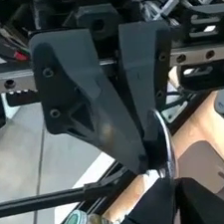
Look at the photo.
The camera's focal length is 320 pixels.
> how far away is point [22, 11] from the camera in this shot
Approximately 276 mm.
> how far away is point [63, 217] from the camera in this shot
Approximately 727 mm.
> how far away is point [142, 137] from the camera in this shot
Approximately 140 mm.
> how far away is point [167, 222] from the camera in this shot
Approximately 69 mm.
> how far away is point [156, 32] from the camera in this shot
Approximately 171 mm.
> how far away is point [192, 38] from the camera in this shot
Approximately 198 mm.
